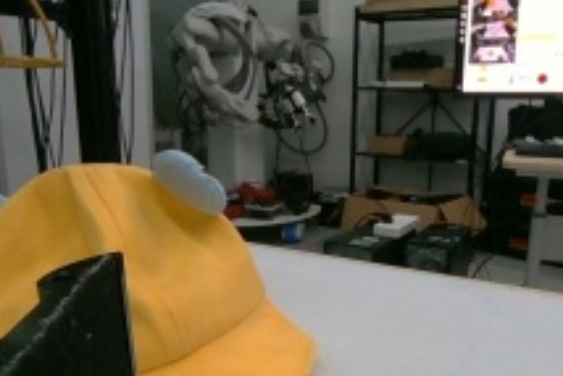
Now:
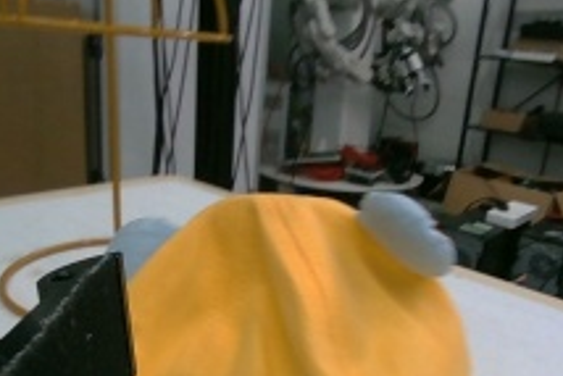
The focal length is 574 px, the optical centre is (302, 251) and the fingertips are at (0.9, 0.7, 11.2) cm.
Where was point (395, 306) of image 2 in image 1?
[190, 240]
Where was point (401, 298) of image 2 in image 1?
[195, 234]
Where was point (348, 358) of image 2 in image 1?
[143, 272]
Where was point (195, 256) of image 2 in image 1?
[24, 219]
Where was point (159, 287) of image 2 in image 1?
out of view
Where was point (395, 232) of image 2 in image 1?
[174, 178]
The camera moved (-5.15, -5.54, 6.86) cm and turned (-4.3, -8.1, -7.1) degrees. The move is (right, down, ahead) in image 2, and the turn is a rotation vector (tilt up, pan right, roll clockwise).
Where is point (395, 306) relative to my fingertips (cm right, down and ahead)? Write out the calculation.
In image 1: (190, 240)
Lens distortion: small
With the camera's turn undone = (190, 240) rotated by (4.3, 8.1, 7.1) degrees = (277, 189)
Shift in x = 277 - 395 = -118 px
Pixels from centre = 277 - 302 = -25 px
Depth = (focal length × move right - pixels from centre × move ahead) / shift = (574 × (-5.15) - (-25) × 6.86) / (-118) = (-2956.1 - (-171.5)) / (-118) = -2784.6 / (-118) = 23.6 cm
Right of the camera = (x - centre x) × depth / focal length = (395 - 302) × 23.6 / 574 = 3.8 cm
Down from the camera = (y - centre y) × depth / focal length = (306 - 251) × 23.6 / 574 = 2.3 cm
From the fingertips = (right, down, depth) - fingertips = (3.8, 2.3, 23.6) - (0.9, 0.7, 11.2) = (2.9, 1.6, 12.4) cm
Would closing now pinch that exact spot? no
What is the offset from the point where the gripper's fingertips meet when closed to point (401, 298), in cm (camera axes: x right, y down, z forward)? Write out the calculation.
In image 1: (195, 234)
Lens distortion: small
With the camera's turn undone = (195, 234) rotated by (4.3, 8.1, 7.1) degrees = (282, 183)
Shift in x = 282 - 401 = -119 px
Pixels from centre = 282 - 302 = -20 px
Depth = (focal length × move right - pixels from centre × move ahead) / shift = (574 × (-5.15) - (-20) × 6.86) / (-119) = (-2956.1 - (-137.2)) / (-119) = -2818.9 / (-119) = 23.7 cm
Right of the camera = (x - centre x) × depth / focal length = (401 - 302) × 23.7 / 574 = 4.1 cm
Down from the camera = (y - centre y) × depth / focal length = (298 - 251) × 23.7 / 574 = 1.9 cm
From the fingertips = (right, down, depth) - fingertips = (4.1, 1.9, 23.7) - (0.9, 0.7, 11.2) = (3.2, 1.2, 12.5) cm
Would closing now pinch that exact spot? no
